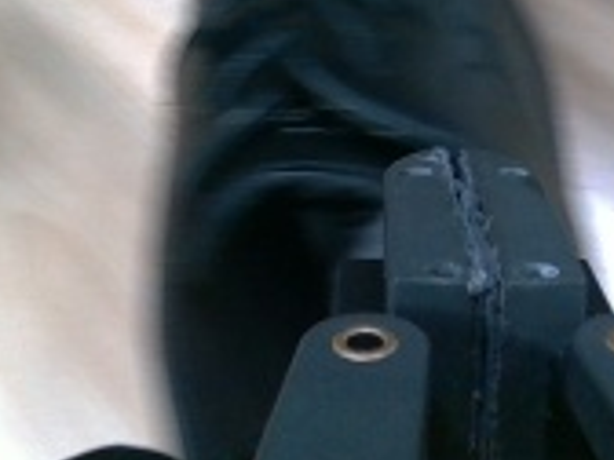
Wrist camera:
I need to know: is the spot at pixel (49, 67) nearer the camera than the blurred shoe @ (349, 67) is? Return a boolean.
false

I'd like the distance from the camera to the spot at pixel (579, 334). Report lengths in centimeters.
~7.2 cm

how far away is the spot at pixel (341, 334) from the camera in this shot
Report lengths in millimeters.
~73 mm

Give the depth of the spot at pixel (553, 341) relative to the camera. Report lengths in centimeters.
~7.8 cm

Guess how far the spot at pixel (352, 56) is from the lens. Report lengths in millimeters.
~164 mm

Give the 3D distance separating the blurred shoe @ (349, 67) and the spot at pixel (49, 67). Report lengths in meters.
~0.195 m

